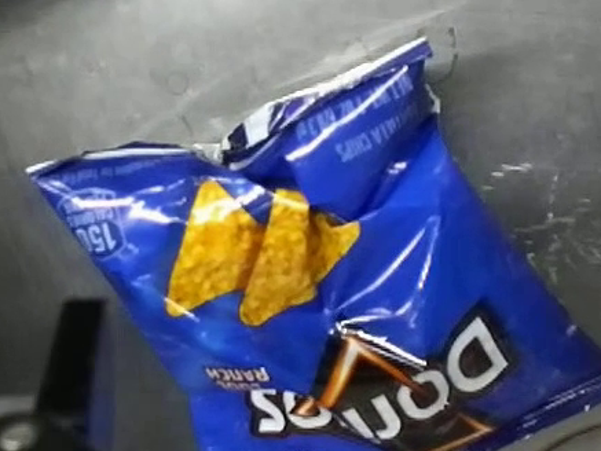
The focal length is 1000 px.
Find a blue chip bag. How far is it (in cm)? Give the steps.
Location: (369, 343)
Edges: (168, 370), (475, 194)
Span in pixels = √((475 - 168)² + (370 - 194)²) = 354 px
Actual span ≈ 10.0 cm
Depth = focal length · actual span / span in pixels = 1000 · 10.0 / 354 = 28.2 cm
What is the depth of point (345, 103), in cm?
26.0
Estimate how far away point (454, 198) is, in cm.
27.2
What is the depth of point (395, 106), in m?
0.26
